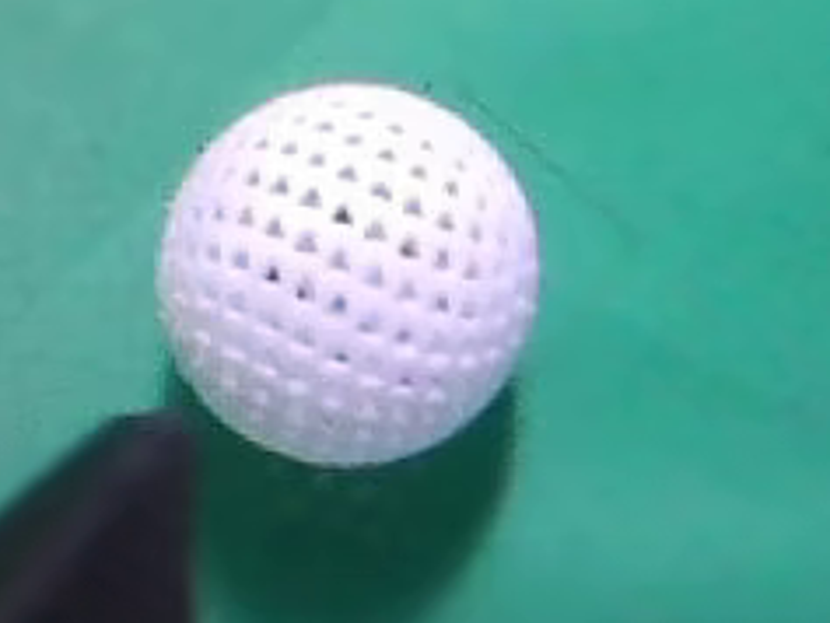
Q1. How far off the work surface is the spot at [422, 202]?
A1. It's 4 cm up.

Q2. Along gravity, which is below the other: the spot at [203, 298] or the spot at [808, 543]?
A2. The spot at [808, 543] is lower.

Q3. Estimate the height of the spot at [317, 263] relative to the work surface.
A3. Its height is 4 cm.

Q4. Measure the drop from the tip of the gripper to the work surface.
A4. The tips are 9 cm up.

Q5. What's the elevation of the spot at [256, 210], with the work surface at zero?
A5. Its height is 4 cm.

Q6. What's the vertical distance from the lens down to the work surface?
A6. It's 21 cm up.

